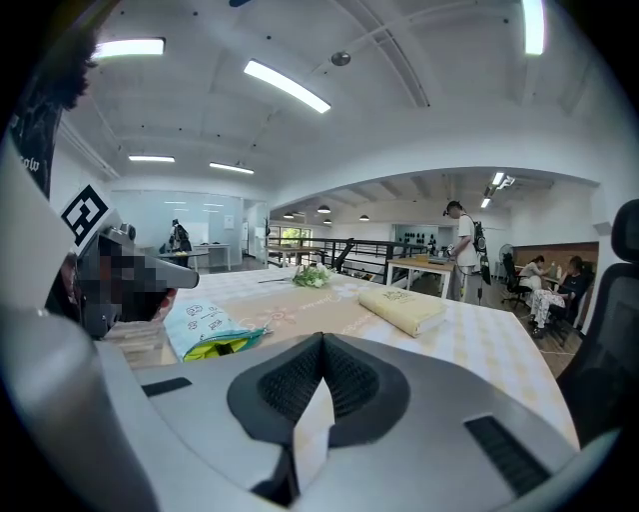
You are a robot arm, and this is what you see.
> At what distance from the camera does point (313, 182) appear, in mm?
3856 millimetres
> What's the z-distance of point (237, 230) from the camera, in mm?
5145 millimetres
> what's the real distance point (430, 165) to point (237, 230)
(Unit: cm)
592.6 centimetres
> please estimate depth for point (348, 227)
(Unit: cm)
593.5 centimetres
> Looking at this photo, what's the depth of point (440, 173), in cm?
189.2 centimetres
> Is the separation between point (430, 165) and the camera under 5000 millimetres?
yes
